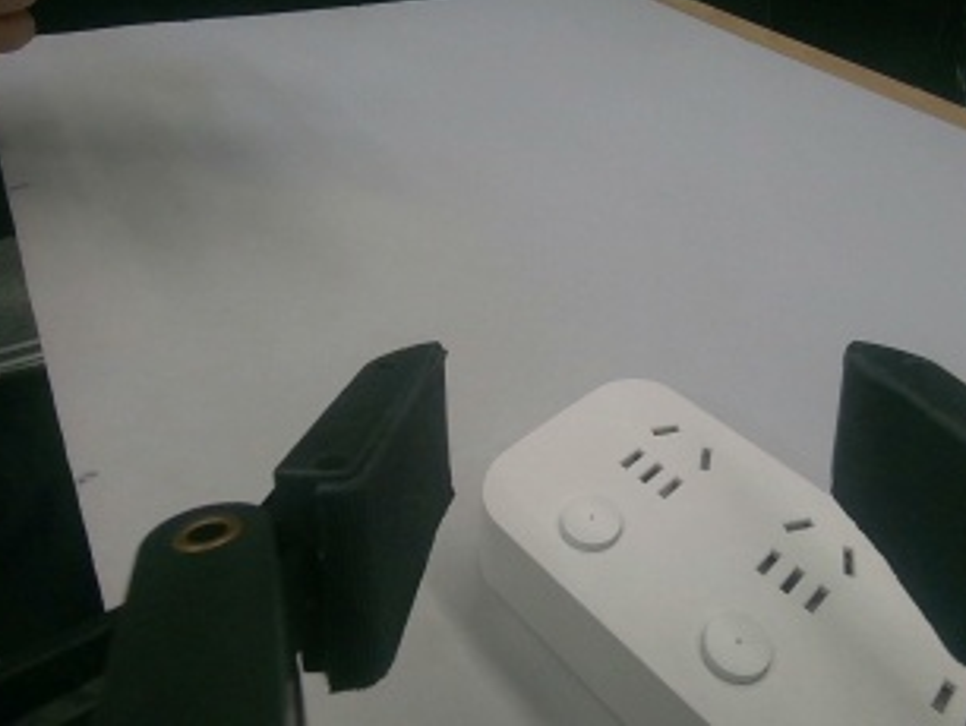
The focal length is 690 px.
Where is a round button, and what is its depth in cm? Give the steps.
Location: (737, 648)
Edge pixels: (737, 613), (737, 683)
Span in the image = 683 - 613 = 70 px
Real span ~ 1.4 cm
Distance = focal length * real span / span in the image = 690 * 1.4 / 70 = 13.8 cm
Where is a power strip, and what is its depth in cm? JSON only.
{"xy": [686, 566], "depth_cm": 15.7}
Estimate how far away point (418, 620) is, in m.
0.174
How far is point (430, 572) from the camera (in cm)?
18.5
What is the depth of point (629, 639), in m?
0.143
